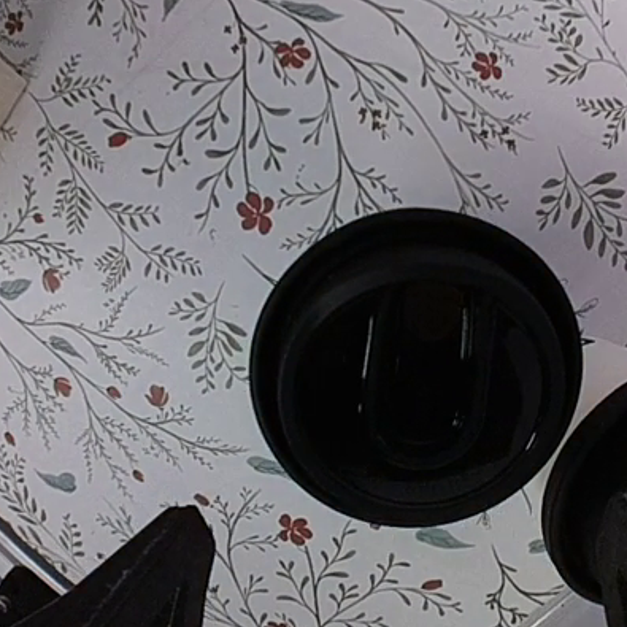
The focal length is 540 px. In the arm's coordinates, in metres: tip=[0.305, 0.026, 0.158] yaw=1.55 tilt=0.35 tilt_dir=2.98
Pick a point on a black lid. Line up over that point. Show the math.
Black lid: pixel (418, 354)
Going straight down, the gripper lands at: (393, 462)
Gap right in the image: about 0.006 m
Gap up in the image: about 0.027 m
Image right, in the arm's axes = (cos(yaw), sin(yaw)) = (cos(1.55), sin(1.55)) = (0.021, 1.000)
Image up, in the arm's axes = (-sin(yaw), cos(yaw)) = (-1.000, 0.021)
Move = gap right * image right + gap up * image up = 0.006 * (0.021, 1.000) + 0.027 * (-1.000, 0.021) = (-0.027, 0.007) m
New position = tip + move = (0.305, 0.026) + (-0.027, 0.007) = (0.278, 0.033) m
Length of the move = sqrt((-0.027)^2 + 0.007^2) = 0.028 m
Lined up already (within 0.02 m)? 0.028 >= 0.02, so no
